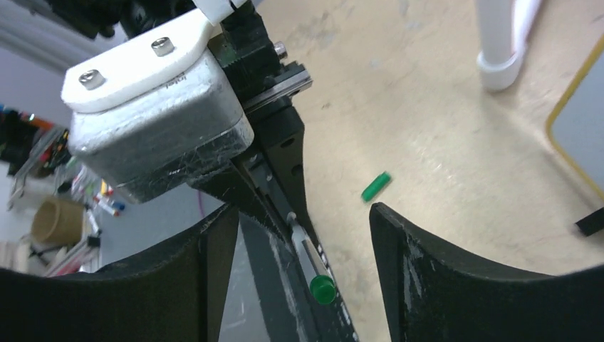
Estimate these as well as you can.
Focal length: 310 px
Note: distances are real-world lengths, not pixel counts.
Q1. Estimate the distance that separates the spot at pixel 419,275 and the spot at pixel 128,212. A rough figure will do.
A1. 28 inches

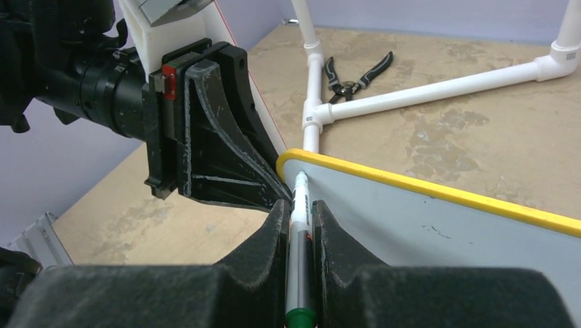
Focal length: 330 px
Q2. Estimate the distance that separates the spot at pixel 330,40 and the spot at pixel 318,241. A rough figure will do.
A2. 28 inches

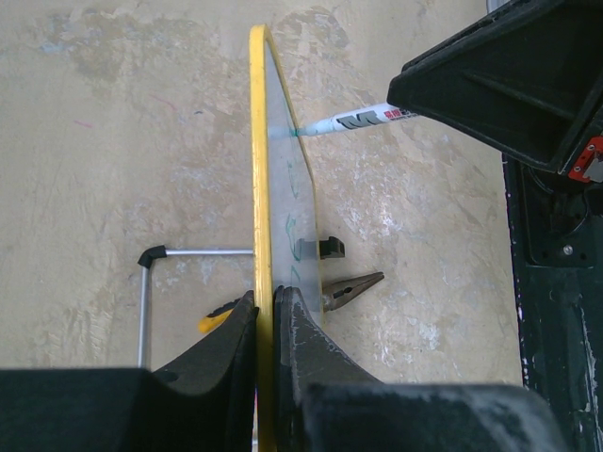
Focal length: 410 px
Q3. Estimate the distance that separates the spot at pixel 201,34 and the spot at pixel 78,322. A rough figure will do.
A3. 11 inches

